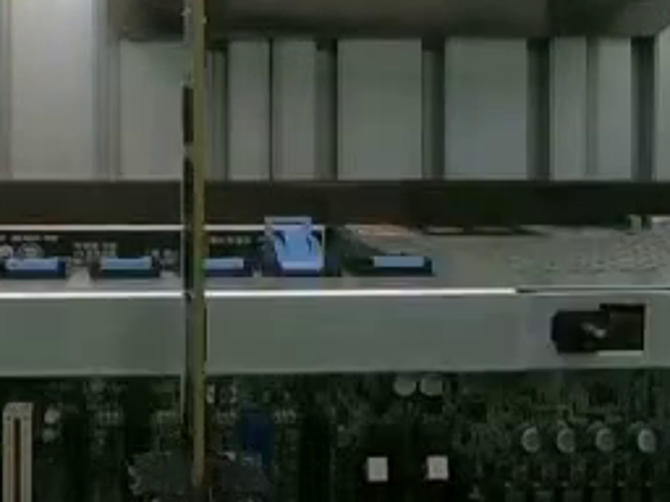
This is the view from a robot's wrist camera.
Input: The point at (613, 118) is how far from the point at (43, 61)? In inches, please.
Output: I'd say 8.4 in.
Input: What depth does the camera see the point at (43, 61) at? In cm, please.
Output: Maybe 35.3 cm.
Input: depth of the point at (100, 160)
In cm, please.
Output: I'd say 36.1 cm.
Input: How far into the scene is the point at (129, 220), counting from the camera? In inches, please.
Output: Estimated at 13.8 in.
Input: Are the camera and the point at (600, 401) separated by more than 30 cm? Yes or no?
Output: Yes
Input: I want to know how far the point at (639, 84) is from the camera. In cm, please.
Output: Estimated at 40.6 cm.
